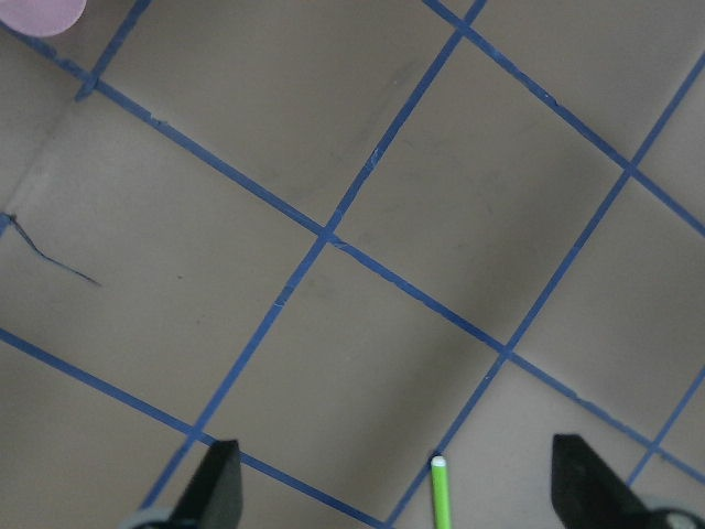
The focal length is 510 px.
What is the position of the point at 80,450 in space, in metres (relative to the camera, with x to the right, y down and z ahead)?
(-0.269, 0.182, 0.502)

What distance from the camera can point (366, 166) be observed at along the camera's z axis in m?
0.50

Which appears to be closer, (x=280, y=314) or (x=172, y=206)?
(x=172, y=206)

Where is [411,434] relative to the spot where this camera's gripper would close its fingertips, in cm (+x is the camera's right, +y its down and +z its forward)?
(5.0, 12.8, 40.0)

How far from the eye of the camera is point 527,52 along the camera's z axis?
508 millimetres

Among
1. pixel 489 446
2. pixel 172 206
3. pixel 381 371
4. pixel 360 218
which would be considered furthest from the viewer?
pixel 489 446

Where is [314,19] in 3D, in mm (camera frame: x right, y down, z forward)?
(-37, -225, 469)

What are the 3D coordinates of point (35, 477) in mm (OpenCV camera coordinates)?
(-312, 209, 498)

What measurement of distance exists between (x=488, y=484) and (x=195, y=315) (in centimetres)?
37.9

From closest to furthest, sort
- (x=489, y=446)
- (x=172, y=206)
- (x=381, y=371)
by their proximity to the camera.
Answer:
(x=172, y=206) < (x=381, y=371) < (x=489, y=446)

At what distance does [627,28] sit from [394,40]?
24.5 cm

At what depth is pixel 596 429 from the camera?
0.60m

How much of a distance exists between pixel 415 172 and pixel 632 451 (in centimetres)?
43.1

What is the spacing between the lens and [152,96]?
45.7cm

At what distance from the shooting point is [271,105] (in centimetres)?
47.6

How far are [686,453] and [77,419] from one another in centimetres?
69.7

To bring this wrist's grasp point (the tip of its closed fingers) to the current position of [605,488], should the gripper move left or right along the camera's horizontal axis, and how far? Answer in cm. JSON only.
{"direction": "right", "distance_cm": 4.4}

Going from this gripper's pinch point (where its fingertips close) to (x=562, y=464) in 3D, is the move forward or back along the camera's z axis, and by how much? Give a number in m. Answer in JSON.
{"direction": "back", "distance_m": 0.023}

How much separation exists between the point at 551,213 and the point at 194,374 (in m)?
0.40

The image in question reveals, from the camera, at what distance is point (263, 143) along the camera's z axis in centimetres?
48.1

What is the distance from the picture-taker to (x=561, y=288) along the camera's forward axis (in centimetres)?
56.1

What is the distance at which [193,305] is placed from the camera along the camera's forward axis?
496mm

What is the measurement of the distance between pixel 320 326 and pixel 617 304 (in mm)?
336

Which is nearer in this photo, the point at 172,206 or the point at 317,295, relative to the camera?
the point at 172,206

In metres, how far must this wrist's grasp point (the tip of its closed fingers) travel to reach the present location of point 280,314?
0.36

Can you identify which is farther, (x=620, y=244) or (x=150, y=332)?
(x=620, y=244)

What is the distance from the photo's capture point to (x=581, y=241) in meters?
0.56
